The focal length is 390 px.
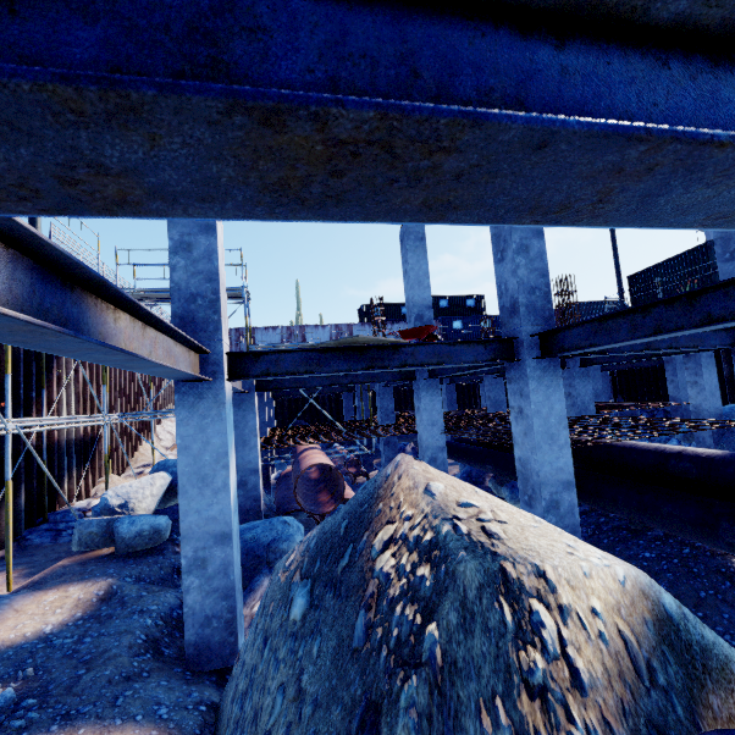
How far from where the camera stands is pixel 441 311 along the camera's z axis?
37858 millimetres

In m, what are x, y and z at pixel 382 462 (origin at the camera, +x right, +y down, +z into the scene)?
(0.64, 3.82, 15.85)

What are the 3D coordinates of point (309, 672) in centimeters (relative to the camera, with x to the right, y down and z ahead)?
(-37, 196, 254)

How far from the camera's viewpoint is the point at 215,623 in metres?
4.82

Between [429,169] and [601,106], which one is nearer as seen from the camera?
[429,169]

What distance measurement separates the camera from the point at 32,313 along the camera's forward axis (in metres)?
1.74

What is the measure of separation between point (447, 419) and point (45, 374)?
42.4 ft

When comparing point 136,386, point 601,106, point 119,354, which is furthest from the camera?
point 136,386

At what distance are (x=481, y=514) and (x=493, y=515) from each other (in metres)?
0.08

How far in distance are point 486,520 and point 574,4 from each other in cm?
220

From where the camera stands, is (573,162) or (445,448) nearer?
(573,162)

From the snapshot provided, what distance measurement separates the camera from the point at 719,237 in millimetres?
7675

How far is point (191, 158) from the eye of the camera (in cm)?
59

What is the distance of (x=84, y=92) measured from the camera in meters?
0.46

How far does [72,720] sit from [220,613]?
1.51m

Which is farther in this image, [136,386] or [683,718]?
[136,386]

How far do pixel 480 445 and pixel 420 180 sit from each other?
1295 cm

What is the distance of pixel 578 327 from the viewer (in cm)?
525

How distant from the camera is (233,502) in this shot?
17.0 ft

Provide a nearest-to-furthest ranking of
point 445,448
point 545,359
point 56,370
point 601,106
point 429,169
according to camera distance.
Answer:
point 429,169 → point 601,106 → point 545,359 → point 445,448 → point 56,370

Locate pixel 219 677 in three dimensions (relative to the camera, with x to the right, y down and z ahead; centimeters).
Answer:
(-175, 367, 469)

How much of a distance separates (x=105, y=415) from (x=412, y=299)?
932 cm

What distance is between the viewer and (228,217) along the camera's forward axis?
0.79m
